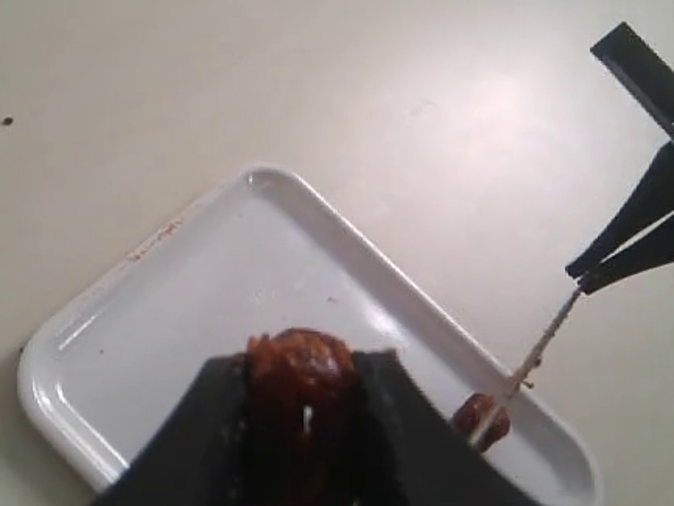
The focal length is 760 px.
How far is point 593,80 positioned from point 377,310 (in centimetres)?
35.5

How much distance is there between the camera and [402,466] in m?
0.085

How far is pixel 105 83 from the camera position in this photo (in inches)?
16.32

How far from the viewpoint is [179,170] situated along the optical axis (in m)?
0.409

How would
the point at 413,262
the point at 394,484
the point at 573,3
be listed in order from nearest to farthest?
the point at 394,484, the point at 413,262, the point at 573,3

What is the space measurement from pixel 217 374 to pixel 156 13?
1.313 ft

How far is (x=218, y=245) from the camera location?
1.297 feet

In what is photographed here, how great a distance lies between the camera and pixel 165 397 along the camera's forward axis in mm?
342

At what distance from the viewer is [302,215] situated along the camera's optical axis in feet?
1.414

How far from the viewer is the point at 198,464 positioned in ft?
0.280

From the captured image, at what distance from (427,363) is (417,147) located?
0.520 ft

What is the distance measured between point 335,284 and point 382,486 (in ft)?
1.059

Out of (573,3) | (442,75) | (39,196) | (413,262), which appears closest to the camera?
(39,196)

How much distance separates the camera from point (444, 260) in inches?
18.53

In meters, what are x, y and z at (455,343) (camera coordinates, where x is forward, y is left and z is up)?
(0.435, -0.065, -0.050)

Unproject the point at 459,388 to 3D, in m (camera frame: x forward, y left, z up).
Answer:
(0.424, -0.066, -0.072)

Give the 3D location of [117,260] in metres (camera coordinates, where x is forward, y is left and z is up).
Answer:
(0.365, 0.106, -0.004)

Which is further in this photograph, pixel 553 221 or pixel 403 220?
pixel 553 221

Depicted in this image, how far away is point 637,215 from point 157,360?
8.74 inches

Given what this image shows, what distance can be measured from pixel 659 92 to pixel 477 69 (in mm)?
277

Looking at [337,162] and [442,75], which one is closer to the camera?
[337,162]

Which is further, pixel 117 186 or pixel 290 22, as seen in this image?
pixel 290 22

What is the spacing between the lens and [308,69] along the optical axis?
501 mm
